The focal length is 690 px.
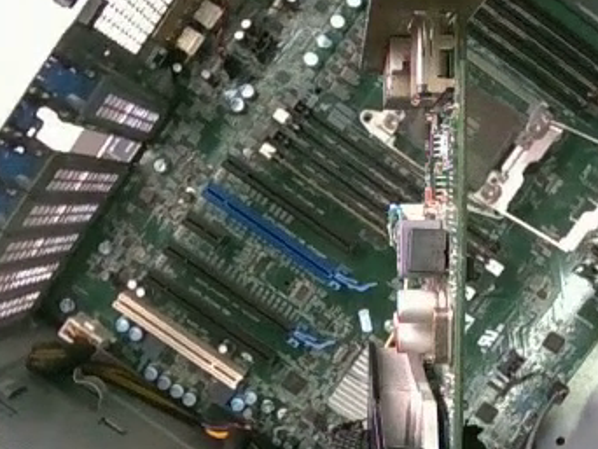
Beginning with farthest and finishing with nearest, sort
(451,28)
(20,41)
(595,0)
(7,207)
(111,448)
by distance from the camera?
(595,0)
(111,448)
(7,207)
(20,41)
(451,28)

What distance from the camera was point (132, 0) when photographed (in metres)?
0.331

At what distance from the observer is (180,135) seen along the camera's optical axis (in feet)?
1.347

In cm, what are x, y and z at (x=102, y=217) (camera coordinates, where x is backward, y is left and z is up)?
(-41.7, 11.4, 0.4)

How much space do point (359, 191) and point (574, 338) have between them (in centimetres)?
15.6

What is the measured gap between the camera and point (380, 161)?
1.310 ft

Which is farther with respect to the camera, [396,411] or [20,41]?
[20,41]

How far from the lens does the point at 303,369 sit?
0.410 metres

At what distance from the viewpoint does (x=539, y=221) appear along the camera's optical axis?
0.395 metres

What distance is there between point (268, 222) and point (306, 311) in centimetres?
5.7

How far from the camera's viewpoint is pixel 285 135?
0.394 m

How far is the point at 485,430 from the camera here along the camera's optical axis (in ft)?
1.320

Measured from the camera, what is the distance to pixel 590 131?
0.390 m

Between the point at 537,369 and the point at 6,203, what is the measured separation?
0.980 feet

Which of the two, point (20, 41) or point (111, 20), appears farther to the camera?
point (111, 20)

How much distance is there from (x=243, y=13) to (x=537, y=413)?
0.960ft

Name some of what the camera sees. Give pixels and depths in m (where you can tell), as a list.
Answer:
- motherboard (249, 173): 0.402 m
- gpu (450, 262)

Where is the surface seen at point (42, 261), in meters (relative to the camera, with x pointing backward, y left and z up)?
(-0.380, 0.135, -0.020)
